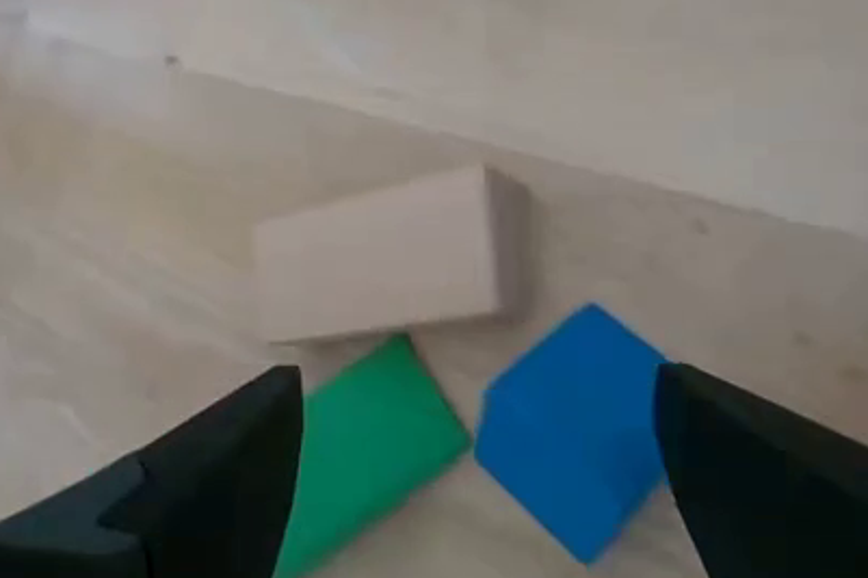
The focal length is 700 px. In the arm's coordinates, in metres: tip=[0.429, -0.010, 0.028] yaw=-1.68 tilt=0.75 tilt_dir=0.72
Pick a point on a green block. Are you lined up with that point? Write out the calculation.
Green block: pixel (362, 447)
Going straight down, the gripper lands at: (517, 387)
Error right in the picture ~ -0.038 m
Error up in the picture ~ -0.013 m
Picture right, in the arm's axes = (cos(yaw), sin(yaw)) = (cos(-1.68), sin(-1.68)) = (-0.109, -0.994)
Picture up, in the arm's axes = (-sin(yaw), cos(yaw)) = (0.994, -0.109)
Move = error right * picture right + error up * picture up = -0.038 * (-0.109, -0.994) + (-0.013) * (0.994, -0.109) = (-0.009, 0.039) m
Target = tip + move = (0.429, -0.010) + (-0.009, 0.039) = (0.420, 0.029) m
Distance to move = sqrt((-0.009)**2 + 0.039**2) = 0.040 m
Lined up (within 0.02 m)? 0.040 >= 0.02, so no
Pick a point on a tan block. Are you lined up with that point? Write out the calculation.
Tan block: pixel (384, 252)
Going straight down, the gripper lands at: (517, 387)
Error right in the picture ~ -0.032 m
Error up in the picture ~ 0.027 m
Picture right, in the arm's axes = (cos(yaw), sin(yaw)) = (cos(-1.68), sin(-1.68)) = (-0.109, -0.994)
Picture up, in the arm's axes = (-sin(yaw), cos(yaw)) = (0.994, -0.109)
Move = error right * picture right + error up * picture up = -0.032 * (-0.109, -0.994) + 0.027 * (0.994, -0.109) = (0.030, 0.029) m
Target = tip + move = (0.429, -0.010) + (0.030, 0.029) = (0.459, 0.019) m
Distance to move = sqrt(0.030**2 + 0.029**2) = 0.042 m
Lined up (within 0.02 m)? 0.042 >= 0.02, so no
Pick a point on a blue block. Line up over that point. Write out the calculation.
Blue block: pixel (574, 427)
Going straight down, the gripper lands at: (517, 387)
Error right in the picture ~ 0.010 m
Error up in the picture ~ -0.007 m
Picture right, in the arm's axes = (cos(yaw), sin(yaw)) = (cos(-1.68), sin(-1.68)) = (-0.109, -0.994)
Picture up, in the arm's axes = (-sin(yaw), cos(yaw)) = (0.994, -0.109)
Move = error right * picture right + error up * picture up = 0.010 * (-0.109, -0.994) + (-0.007) * (0.994, -0.109) = (-0.008, -0.009) m
Target = tip + move = (0.429, -0.010) + (-0.008, -0.009) = (0.421, -0.019) m
Distance to move = sqrt((-0.008)**2 + (-0.009)**2) = 0.012 m
Lined up to begin with (within 0.02 m)? 0.012 < 0.02, so yes
